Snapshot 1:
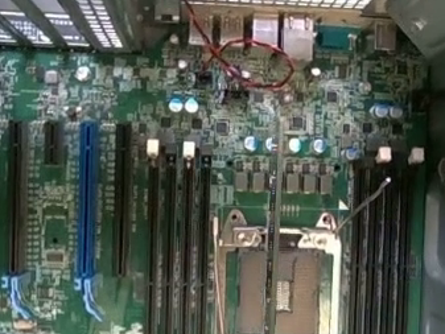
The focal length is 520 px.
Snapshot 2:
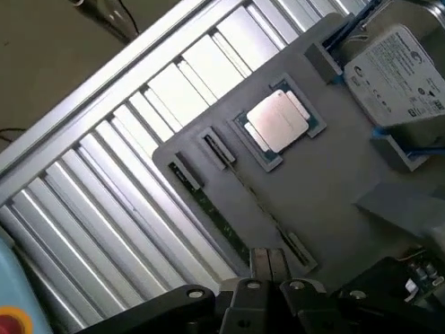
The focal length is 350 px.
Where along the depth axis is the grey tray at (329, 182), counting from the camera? I'd say 30.5 centimetres.
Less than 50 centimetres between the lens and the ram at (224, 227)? yes
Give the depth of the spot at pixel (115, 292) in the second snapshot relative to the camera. It's 33.2 centimetres away.
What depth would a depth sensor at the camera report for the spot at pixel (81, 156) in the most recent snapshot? It's roughly 32.8 centimetres from the lens.
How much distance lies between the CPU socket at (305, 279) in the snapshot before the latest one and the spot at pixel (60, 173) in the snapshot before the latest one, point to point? approx 16.2 centimetres
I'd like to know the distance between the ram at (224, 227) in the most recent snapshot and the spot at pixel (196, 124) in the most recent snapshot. About 9.2 centimetres apart.
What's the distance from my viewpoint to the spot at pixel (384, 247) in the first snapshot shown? 31.9 centimetres.
